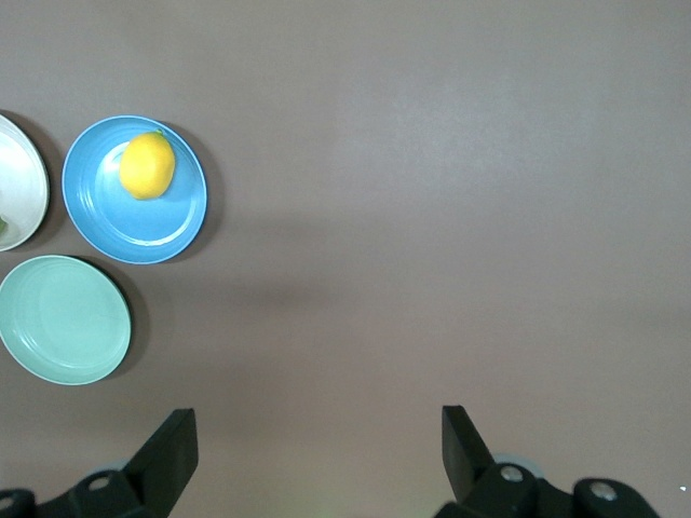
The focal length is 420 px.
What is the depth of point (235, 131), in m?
0.56
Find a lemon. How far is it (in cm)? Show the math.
Pixel: (147, 162)
Edges: (146, 133), (146, 199)
Size in the image = 199 - 133 = 66 px
Actual size ≈ 8.1 cm
Depth = focal length · actual size / size in the image = 420 · 8.1 / 66 = 51.5 cm
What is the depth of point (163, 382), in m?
0.64
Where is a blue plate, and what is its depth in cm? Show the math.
Pixel: (133, 231)
Edges: (134, 116), (134, 262)
Size in the image = 262 - 116 = 146 px
Actual size ≈ 19.8 cm
Depth = focal length · actual size / size in the image = 420 · 19.8 / 146 = 57.0 cm
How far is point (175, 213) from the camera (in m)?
0.58
